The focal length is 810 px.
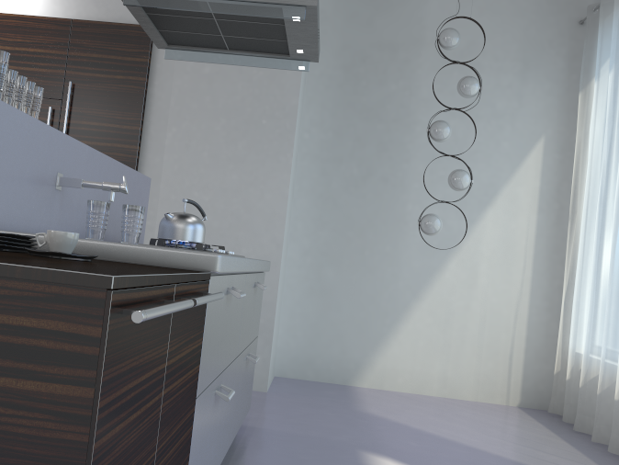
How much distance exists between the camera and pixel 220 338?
109 inches

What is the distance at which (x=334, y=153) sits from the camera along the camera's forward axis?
663cm

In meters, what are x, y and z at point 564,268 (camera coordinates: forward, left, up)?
(6.55, -1.99, -0.28)

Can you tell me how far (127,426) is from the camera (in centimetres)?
146

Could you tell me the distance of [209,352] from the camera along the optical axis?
2.51 meters

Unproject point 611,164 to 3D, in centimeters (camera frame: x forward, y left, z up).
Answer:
(557, -200, 46)

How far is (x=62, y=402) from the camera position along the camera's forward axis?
4.08 ft

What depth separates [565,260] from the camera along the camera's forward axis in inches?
258

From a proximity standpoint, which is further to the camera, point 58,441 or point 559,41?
point 559,41

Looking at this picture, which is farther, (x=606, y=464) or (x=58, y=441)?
(x=606, y=464)

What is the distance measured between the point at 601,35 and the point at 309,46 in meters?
2.80

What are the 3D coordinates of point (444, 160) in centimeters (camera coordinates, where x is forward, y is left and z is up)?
(661, -108, 58)

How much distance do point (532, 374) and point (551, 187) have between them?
148 centimetres

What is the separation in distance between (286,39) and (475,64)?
2917 mm

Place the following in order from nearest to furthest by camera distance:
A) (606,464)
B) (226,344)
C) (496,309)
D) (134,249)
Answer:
(134,249)
(226,344)
(606,464)
(496,309)

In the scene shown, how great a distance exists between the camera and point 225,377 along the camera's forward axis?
9.97 feet

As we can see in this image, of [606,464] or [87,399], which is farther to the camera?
[606,464]

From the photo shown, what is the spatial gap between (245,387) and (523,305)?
3.22 meters

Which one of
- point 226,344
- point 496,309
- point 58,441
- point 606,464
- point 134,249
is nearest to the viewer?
point 58,441

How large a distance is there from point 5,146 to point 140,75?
3.39 m

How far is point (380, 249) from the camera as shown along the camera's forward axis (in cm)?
659

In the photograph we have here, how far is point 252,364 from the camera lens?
429 cm

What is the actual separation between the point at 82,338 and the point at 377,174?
5.48m
